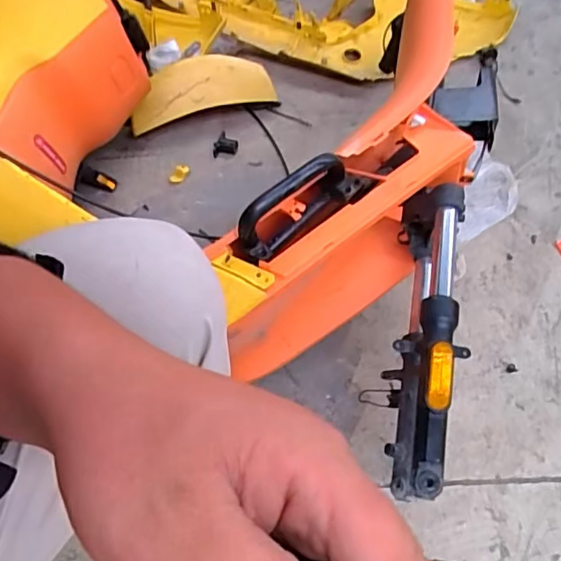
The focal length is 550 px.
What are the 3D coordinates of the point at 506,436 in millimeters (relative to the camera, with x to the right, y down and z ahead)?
(325, 225, 758)

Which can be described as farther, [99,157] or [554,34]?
[554,34]

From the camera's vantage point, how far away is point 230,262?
0.597 metres

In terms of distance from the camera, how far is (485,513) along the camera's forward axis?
0.702m

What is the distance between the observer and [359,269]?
0.807 metres

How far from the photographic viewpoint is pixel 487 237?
972mm

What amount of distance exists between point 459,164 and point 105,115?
58.5 centimetres

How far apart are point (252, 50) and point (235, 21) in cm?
7.5

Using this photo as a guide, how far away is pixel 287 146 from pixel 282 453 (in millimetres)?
1091

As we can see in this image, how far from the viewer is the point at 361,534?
134 mm

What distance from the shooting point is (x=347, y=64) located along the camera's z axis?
1258mm

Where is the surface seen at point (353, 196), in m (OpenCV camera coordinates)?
(0.085, -0.096, 0.629)

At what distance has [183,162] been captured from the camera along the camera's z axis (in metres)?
1.092

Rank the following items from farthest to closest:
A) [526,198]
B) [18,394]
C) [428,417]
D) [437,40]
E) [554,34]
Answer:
[554,34], [526,198], [437,40], [428,417], [18,394]

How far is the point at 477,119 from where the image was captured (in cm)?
76.6

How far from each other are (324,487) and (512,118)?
118.4cm

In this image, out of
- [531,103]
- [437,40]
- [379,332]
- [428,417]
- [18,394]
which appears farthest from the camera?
[531,103]

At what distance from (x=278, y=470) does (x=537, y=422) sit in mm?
753

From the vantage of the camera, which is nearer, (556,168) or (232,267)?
(232,267)

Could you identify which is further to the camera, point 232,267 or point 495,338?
point 495,338

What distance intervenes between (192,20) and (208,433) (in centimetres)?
127.2

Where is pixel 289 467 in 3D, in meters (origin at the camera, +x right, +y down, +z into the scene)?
(0.003, 0.049, 0.140)

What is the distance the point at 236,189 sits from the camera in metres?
1.048
